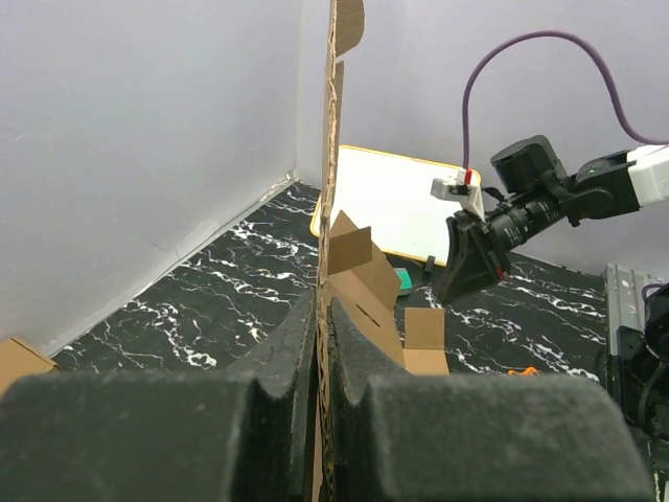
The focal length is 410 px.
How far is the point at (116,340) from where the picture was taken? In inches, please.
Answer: 23.5in.
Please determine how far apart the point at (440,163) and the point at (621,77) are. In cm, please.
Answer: 31.6cm.
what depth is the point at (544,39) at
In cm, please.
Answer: 68.4cm.
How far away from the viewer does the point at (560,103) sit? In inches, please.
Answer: 28.2in.
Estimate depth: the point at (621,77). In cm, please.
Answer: 66.0cm.
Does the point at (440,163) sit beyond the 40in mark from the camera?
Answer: No.
